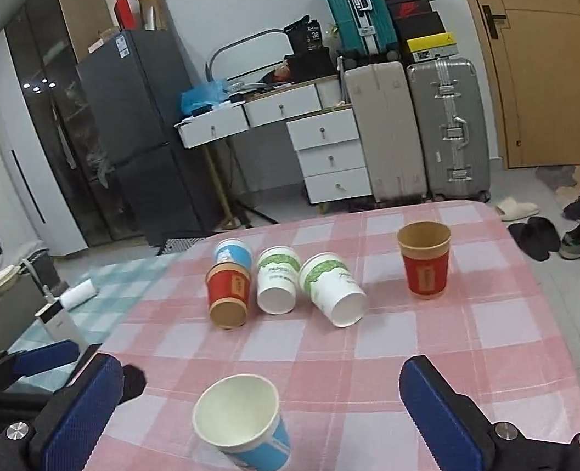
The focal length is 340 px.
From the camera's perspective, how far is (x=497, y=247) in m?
0.468

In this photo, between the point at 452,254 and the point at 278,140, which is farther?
the point at 278,140

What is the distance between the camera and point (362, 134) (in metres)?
1.622

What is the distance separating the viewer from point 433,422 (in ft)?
0.276

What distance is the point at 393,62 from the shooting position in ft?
4.672

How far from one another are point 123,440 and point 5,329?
0.952m

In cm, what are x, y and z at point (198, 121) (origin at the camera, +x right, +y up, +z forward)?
(-50.1, 64.8, 177.6)

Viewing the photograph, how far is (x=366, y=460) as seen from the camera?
24.3 cm

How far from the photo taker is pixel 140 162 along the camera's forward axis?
77.91 inches

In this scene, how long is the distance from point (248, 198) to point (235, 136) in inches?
18.40

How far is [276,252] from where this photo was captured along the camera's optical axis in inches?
19.94

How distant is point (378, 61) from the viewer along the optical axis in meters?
1.486

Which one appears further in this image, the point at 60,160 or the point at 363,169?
the point at 60,160

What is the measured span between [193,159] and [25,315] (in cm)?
142.6

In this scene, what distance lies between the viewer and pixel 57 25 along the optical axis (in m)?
1.717

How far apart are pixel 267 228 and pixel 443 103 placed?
119.1cm

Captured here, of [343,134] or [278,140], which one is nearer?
[343,134]

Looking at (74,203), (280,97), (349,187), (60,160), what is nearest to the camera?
(280,97)

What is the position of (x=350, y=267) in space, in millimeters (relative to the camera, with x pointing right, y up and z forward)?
(97, -51, 536)

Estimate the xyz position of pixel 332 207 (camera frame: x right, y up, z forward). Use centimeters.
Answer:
(25.2, 16.5, 197.2)

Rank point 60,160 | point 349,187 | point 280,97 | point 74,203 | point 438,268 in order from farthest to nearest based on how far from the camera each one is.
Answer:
point 74,203, point 60,160, point 349,187, point 280,97, point 438,268

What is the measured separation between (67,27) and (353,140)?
210.6 centimetres

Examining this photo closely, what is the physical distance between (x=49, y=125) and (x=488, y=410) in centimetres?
302.8
